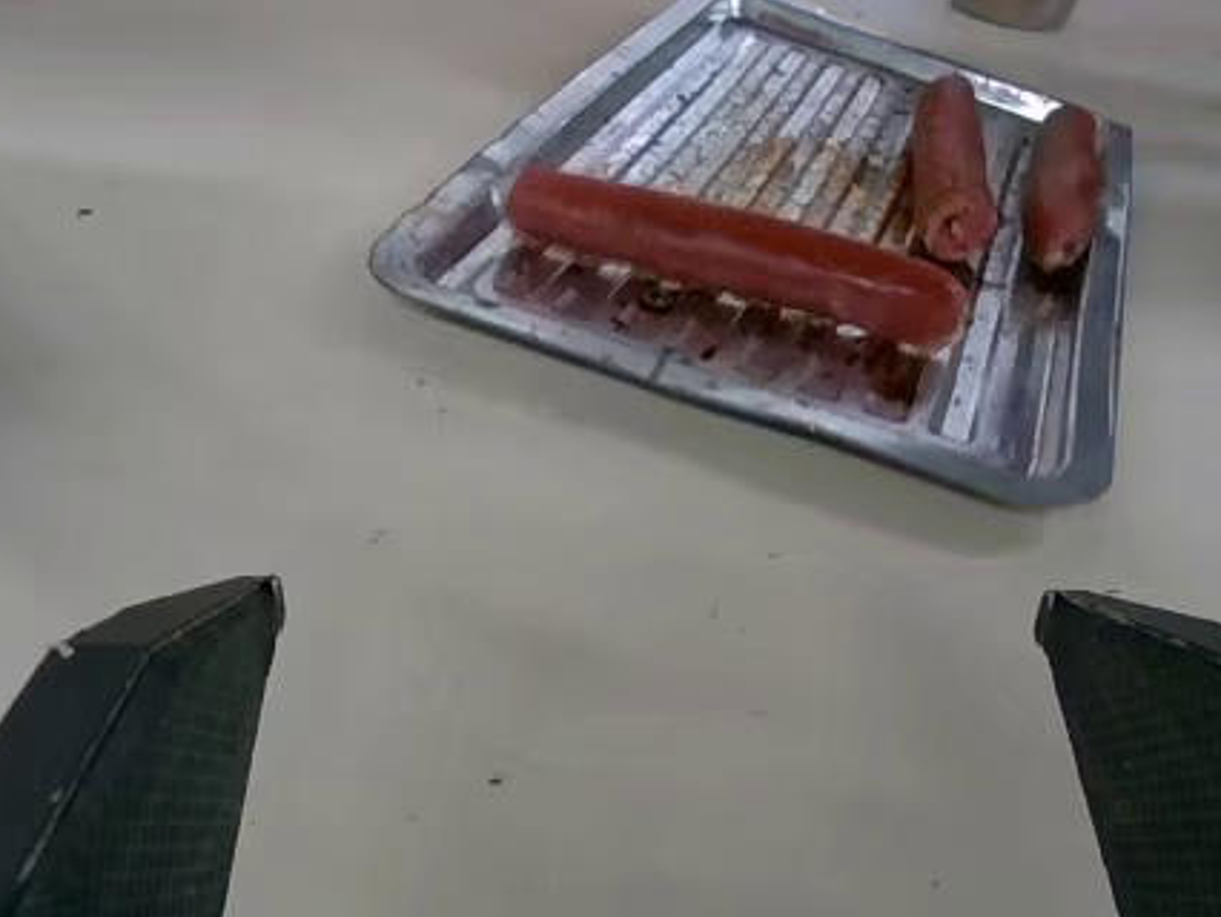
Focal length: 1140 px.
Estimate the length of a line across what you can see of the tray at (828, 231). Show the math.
True size ≈ 14.7 cm
Opposite edges: (518, 124), (1119, 332)
Size in the image = √((1119 − 518)² + (332 − 124)²) = 636 px
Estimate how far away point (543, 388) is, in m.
0.212
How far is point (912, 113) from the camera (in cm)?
31.3
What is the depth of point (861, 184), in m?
0.288
